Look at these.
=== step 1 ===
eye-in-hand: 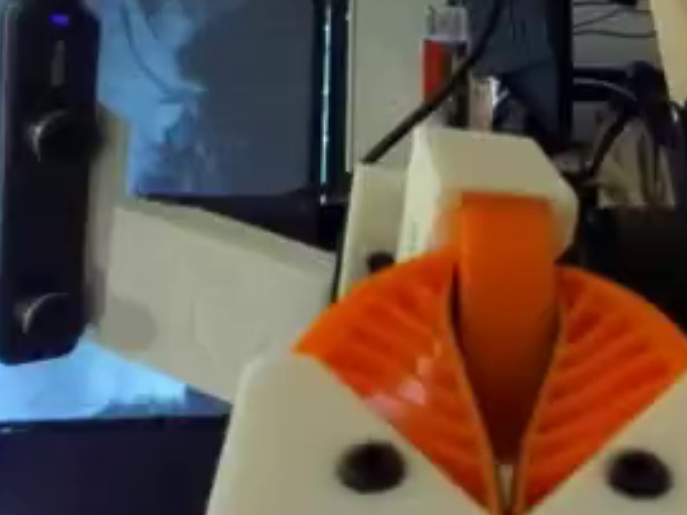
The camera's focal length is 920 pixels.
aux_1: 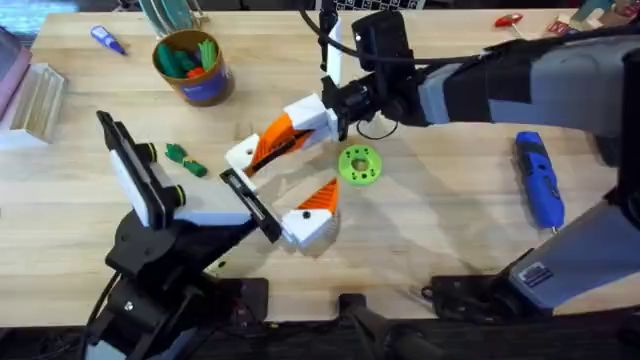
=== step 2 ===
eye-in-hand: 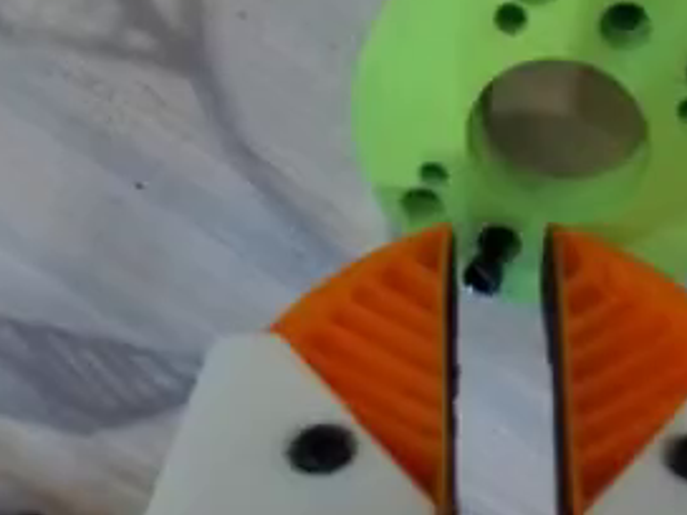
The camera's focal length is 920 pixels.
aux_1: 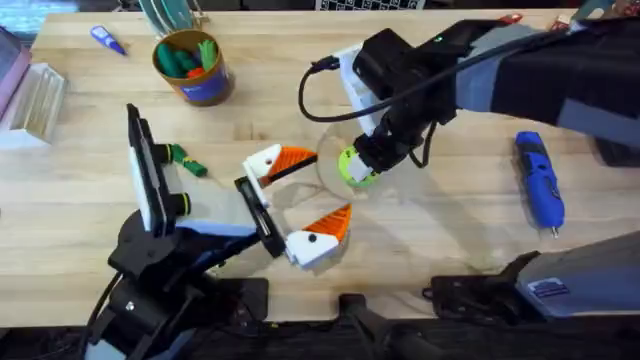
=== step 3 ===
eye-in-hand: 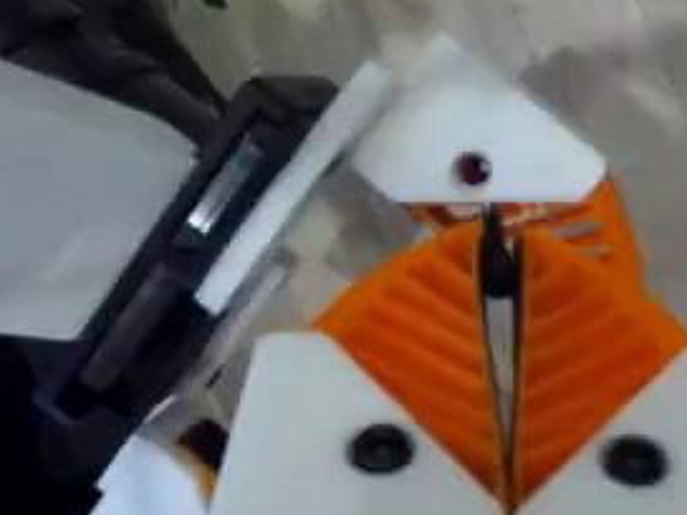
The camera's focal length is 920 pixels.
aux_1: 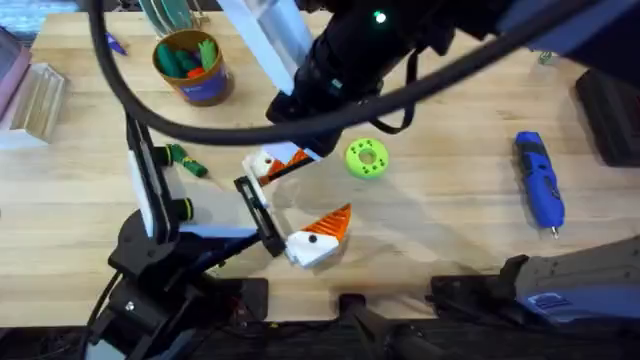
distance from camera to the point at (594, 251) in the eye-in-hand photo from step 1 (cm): 43
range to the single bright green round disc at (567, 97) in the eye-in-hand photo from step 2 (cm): 20
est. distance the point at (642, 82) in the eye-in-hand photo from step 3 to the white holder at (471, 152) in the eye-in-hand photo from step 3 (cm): 18
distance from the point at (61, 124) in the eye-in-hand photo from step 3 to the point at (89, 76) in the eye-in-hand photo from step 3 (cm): 7
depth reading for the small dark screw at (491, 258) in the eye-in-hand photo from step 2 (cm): 20
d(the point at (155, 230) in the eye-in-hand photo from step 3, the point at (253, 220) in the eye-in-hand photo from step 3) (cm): 2
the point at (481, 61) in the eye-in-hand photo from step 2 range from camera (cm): 19
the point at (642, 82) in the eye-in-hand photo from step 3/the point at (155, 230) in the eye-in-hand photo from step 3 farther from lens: point at (642, 82) in the eye-in-hand photo from step 3
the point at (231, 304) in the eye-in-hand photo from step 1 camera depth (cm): 31
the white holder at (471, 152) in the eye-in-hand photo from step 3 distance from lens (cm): 22
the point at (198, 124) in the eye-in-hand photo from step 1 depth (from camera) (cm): 296
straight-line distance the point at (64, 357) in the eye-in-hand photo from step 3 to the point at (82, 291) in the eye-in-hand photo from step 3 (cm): 2
